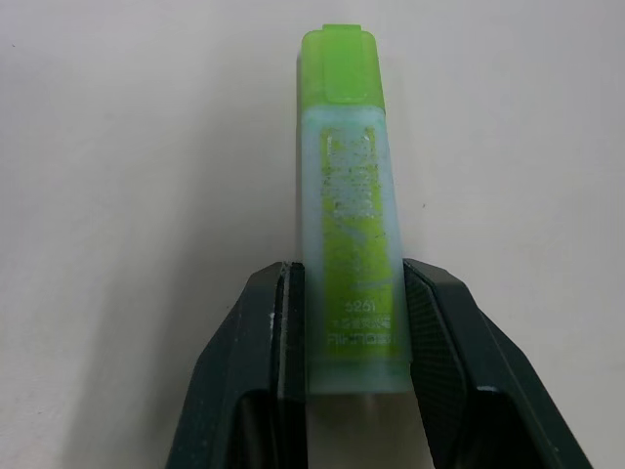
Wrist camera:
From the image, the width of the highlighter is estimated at 2.2cm.
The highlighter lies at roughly 9.0cm from the camera.
